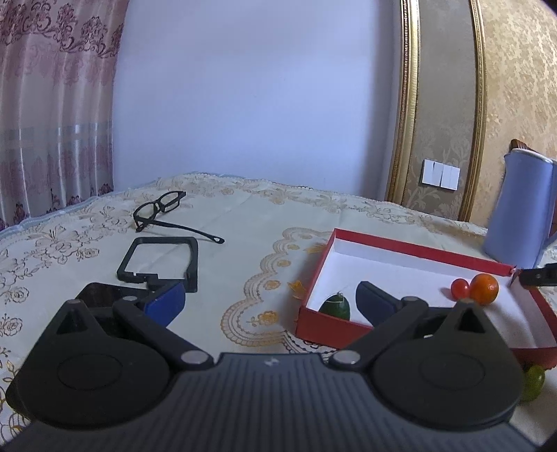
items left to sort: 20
Distance of point (241,135) relative to the tray at pixel (414,249) in meters? Format: JSON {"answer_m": 0.82}
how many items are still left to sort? there are 20 items left to sort.
In terms of distance from the camera, does the point at pixel (104,296) exceed the tray at pixel (414,249)? Format: JSON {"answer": false}
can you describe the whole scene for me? a table covered in a patterned cloth has a red-sided tray with green, red and orange round items in it, plus a pair of black glasses and some other black objects to the left. a blue container stands at the right edge, and the black gripper reaches in from the bottom. behind the table there's a plain wall, with patterned curtain fabric on the left and a light switch on the right.
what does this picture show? a black gripper over a table with a patterned cloth, where a red tray with a white inside holds a few round fruit-like items.
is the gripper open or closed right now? it's open, with a gap between the two jaws.
Estimate the distance from the camera to the dark green fruit at pixel (335,306). Give it in meters. Format: JSON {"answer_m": 0.19}
